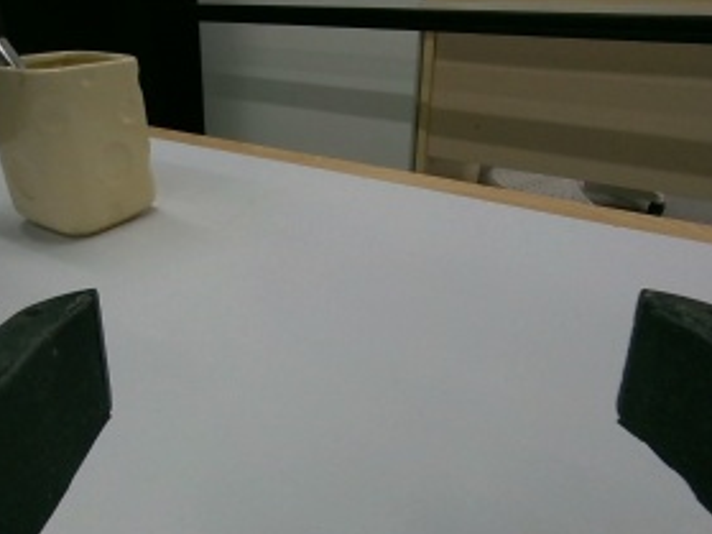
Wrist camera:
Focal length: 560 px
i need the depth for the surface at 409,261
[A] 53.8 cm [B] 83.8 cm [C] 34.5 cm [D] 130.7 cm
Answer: [C] 34.5 cm
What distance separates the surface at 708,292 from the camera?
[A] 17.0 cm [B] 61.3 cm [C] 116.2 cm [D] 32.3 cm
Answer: [D] 32.3 cm
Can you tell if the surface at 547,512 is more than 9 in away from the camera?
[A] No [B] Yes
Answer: [A] No
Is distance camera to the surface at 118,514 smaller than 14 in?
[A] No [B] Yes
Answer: [B] Yes
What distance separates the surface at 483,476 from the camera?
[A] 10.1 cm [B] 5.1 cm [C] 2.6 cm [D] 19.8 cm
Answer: [D] 19.8 cm
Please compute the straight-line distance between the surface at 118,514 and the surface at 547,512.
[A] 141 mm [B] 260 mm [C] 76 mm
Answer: [A] 141 mm
